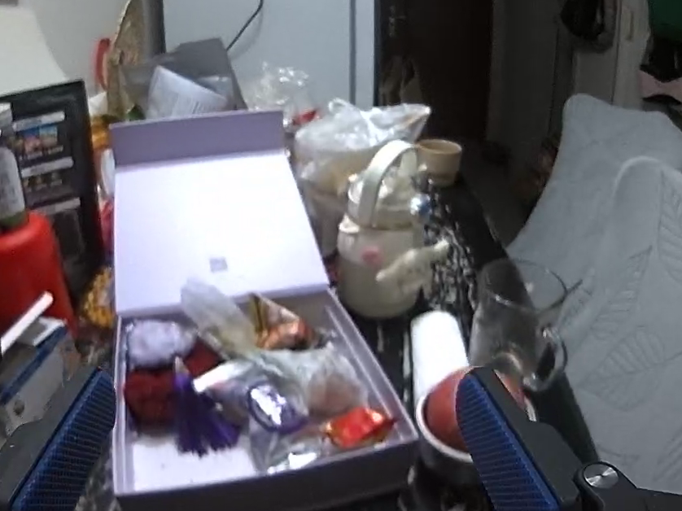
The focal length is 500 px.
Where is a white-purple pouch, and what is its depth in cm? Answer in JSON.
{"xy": [155, 340], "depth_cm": 42.6}
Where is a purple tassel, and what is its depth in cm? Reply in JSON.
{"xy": [203, 421], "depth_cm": 39.9}
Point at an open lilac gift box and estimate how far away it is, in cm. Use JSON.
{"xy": [264, 495], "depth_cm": 31.9}
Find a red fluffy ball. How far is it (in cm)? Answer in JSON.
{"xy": [150, 393], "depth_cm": 39.6}
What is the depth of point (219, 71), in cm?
73.9
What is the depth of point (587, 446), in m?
0.367
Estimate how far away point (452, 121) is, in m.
3.840
